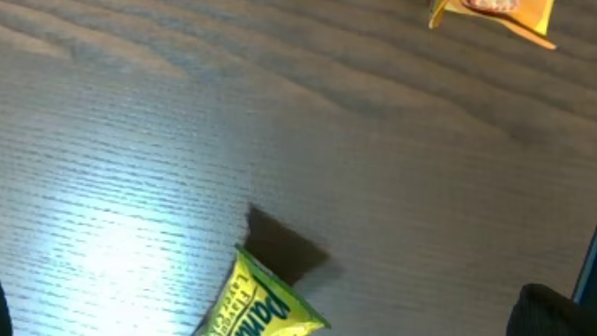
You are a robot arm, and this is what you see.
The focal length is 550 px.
Up or down, in the image from the gripper's camera, to point the fingers at the green packet?

Down.

How far in the gripper's pointing direction does the green packet lie beyond the fingertips?

About 112 mm.

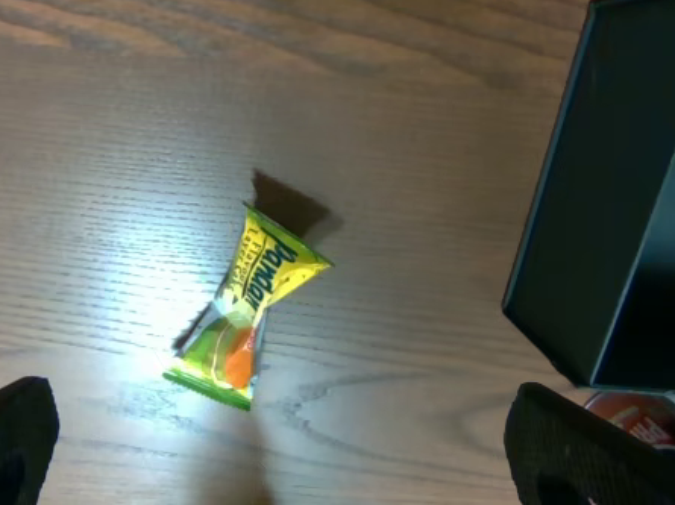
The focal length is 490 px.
How far in the gripper's pointing direction does the green packet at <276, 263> lie beyond the fingertips?

About 151 mm.

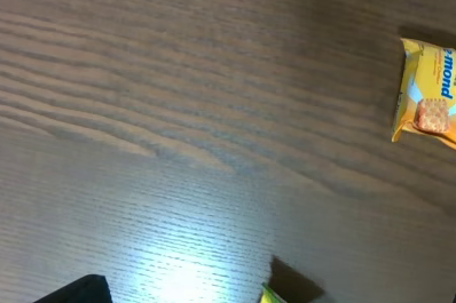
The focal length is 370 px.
How far in the gripper's pointing direction does the yellow biscuit packet at <445, 73> lie beyond the fingertips?

About 175 mm.

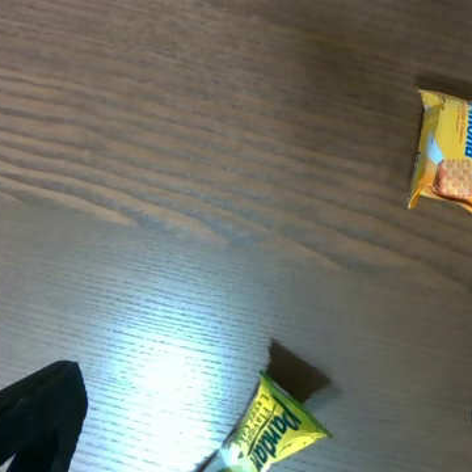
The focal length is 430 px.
How far in the gripper's pointing direction does the yellow biscuit packet at <467, 133> lie beyond the fingertips?

About 174 mm.

